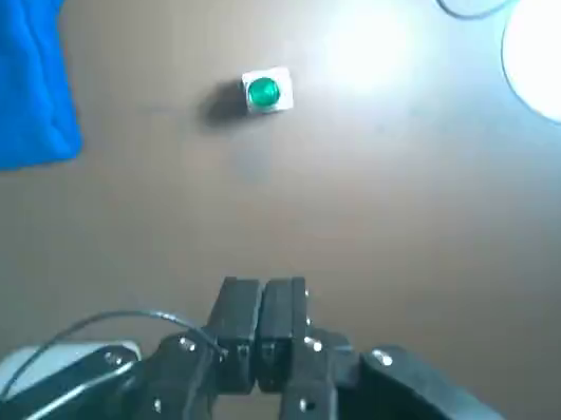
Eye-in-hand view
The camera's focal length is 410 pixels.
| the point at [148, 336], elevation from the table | 0.0 cm |
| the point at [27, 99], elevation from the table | 2.9 cm |
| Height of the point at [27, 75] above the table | 2.9 cm |
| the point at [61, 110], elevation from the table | 1.6 cm |
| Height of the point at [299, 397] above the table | 30.6 cm |
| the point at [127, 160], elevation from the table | 0.0 cm |
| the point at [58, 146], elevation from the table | 2.2 cm |
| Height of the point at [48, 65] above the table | 2.0 cm |
